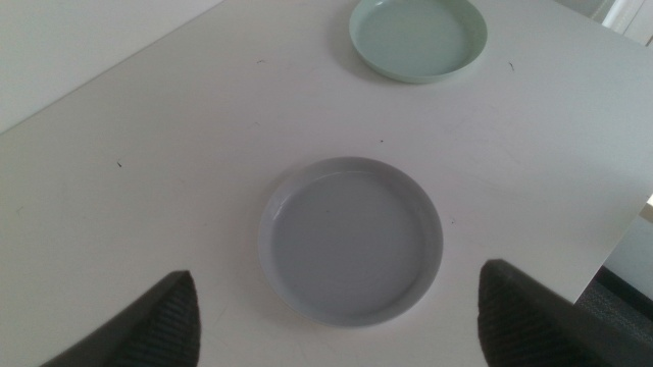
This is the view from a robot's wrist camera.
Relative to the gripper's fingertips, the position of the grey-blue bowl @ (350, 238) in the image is higher.
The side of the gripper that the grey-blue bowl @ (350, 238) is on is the right.
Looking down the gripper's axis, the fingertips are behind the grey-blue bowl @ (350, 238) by 34 centimetres.
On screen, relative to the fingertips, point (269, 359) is lower.
